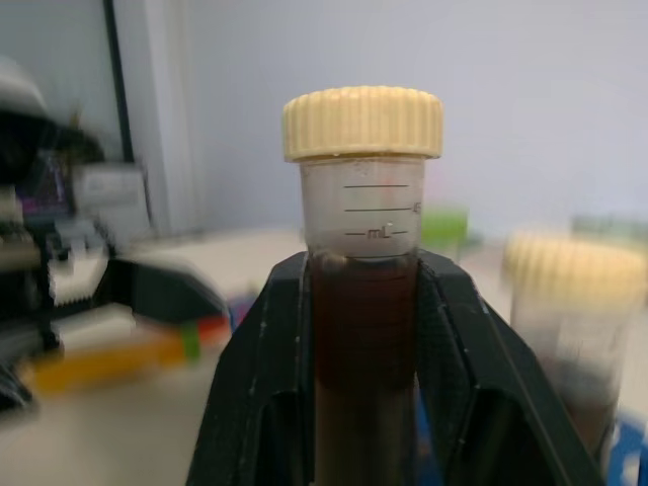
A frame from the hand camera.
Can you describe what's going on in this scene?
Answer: A black gripper is holding up a clear plastic tube with a ridged, pale yellow screw cap and dark liquid inside. Behind it is a blurry pale work surface with another capped container on the right and an orange-yellow object on the left. A plain, light-coloured wall fills most of the background.
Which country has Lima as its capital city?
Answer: Peru
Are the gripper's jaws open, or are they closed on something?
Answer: They are closed around a capped plastic tube.
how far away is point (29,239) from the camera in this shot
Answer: 154mm
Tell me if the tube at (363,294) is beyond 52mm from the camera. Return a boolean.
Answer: true
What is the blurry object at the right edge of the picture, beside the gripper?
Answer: It is a clear container with a pale yellow, ridged cap and something dark inside.
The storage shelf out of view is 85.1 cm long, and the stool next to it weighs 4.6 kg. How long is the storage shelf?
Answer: The storage shelf is 85.1 cm long.
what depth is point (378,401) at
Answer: 82mm
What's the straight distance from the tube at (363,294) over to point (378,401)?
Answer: 23mm
